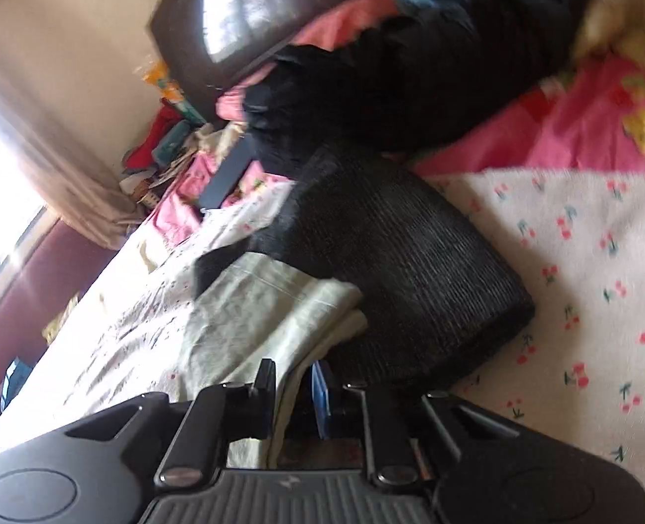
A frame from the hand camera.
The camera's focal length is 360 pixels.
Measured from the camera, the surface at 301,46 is 31 cm away.
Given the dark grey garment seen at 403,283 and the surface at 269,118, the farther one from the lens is the surface at 269,118.
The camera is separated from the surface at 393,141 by 34 cm.
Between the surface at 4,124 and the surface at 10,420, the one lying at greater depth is the surface at 4,124.
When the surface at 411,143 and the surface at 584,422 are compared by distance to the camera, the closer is the surface at 584,422.
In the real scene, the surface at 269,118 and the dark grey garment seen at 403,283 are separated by 20 cm, point to point.
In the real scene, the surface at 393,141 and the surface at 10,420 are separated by 129 cm, point to point.
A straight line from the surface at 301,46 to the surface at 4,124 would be 221 cm long.
